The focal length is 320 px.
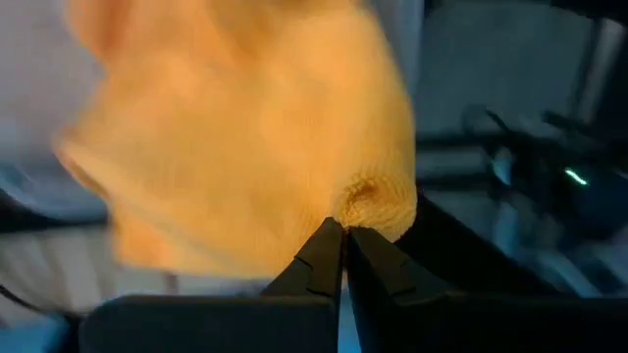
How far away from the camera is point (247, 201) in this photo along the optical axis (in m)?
0.19

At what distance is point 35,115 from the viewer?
298mm

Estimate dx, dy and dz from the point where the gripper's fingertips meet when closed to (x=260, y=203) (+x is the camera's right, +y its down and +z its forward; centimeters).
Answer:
(-4.2, -0.5, 7.4)

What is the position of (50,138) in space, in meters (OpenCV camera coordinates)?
(-0.260, -0.040, 0.307)

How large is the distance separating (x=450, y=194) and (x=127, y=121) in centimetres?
41.1

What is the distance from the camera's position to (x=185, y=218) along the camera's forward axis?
0.19m

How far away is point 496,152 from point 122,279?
0.52 metres

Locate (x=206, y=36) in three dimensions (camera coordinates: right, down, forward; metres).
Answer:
(-0.079, -0.102, 0.226)

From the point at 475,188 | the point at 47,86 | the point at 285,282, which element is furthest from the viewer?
the point at 475,188

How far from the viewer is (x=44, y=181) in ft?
1.04

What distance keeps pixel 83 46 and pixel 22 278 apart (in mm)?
265

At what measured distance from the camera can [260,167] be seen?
0.628ft

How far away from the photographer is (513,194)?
43.7cm

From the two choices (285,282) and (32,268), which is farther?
(32,268)

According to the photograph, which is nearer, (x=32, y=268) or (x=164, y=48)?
(x=164, y=48)

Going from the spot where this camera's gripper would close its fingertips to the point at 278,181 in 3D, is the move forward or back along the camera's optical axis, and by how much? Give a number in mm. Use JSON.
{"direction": "forward", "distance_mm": 74}

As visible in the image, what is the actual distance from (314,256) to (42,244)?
40.0 centimetres

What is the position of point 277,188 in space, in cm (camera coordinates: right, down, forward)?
(-2.2, 0.5, 18.3)

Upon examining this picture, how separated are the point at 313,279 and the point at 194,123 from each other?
0.589 ft

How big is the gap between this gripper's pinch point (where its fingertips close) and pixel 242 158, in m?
0.11

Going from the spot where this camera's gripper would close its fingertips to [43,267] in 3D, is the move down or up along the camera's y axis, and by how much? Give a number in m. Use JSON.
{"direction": "down", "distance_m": 0.079}

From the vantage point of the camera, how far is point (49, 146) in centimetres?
31.0

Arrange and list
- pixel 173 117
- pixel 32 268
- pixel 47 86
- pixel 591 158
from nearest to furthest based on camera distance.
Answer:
pixel 173 117
pixel 47 86
pixel 32 268
pixel 591 158

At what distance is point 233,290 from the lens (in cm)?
42.8

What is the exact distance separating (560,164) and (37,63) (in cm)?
57.4

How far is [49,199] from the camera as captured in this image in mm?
325
